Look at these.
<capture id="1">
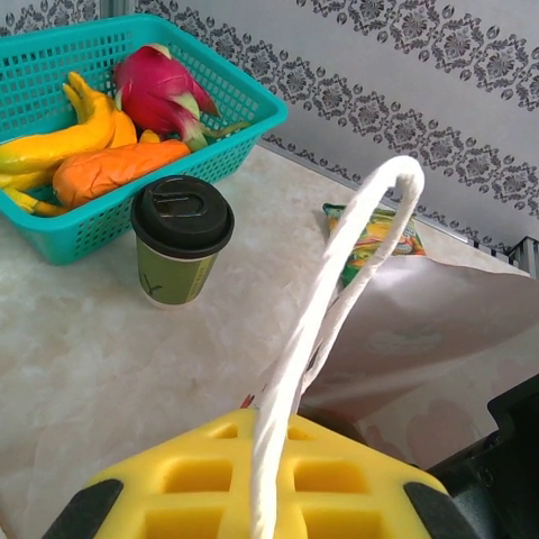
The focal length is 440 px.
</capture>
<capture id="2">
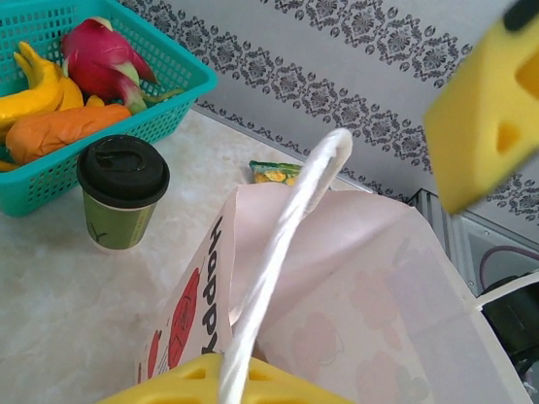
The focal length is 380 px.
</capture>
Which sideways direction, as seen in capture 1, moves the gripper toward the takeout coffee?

Left

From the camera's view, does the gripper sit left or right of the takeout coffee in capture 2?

Right

